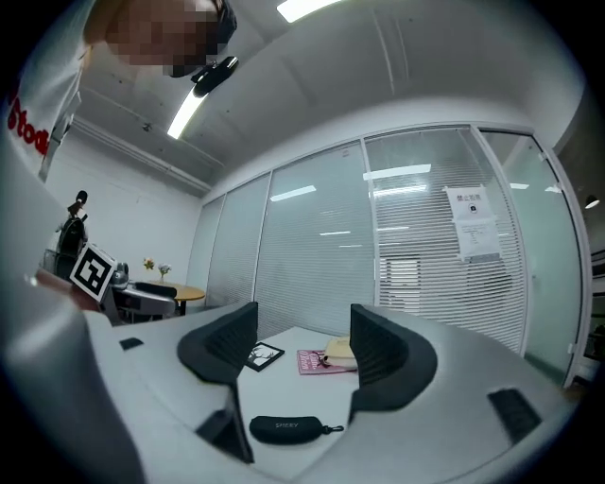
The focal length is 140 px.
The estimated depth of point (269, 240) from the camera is 1.388 metres.
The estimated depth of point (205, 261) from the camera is 2.077 metres.
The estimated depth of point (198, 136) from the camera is 2.335 metres.
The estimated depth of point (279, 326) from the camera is 1.077 metres.
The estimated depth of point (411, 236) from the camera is 0.765 metres.
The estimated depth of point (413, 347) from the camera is 0.037 metres.
